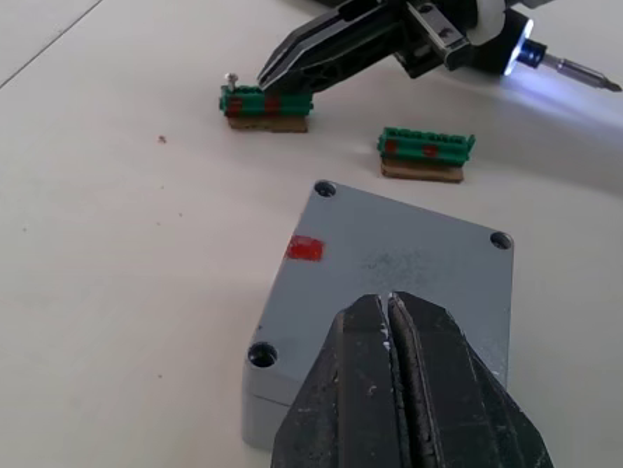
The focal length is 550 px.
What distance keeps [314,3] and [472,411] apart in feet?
1.051

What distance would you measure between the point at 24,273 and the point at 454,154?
0.595 feet

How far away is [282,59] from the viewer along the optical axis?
0.827 feet

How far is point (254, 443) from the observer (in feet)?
0.524

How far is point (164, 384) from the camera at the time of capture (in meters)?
0.170

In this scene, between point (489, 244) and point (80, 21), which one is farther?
point (80, 21)

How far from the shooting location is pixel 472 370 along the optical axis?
67mm

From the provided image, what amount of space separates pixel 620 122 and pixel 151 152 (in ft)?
0.841

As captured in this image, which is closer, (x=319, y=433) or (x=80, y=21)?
(x=319, y=433)

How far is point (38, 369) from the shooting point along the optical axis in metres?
0.169

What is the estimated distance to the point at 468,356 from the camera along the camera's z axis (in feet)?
0.229

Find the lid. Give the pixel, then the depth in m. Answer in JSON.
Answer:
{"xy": [403, 259], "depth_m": 0.163}

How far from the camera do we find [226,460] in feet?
0.519

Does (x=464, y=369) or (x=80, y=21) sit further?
(x=80, y=21)

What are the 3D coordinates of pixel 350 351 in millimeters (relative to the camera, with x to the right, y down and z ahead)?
(5, 15, 72)

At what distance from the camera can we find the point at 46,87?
26.0 centimetres

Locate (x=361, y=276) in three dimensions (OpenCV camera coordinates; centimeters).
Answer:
(1.4, 1.2, 15.7)

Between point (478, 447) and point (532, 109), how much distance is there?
282mm
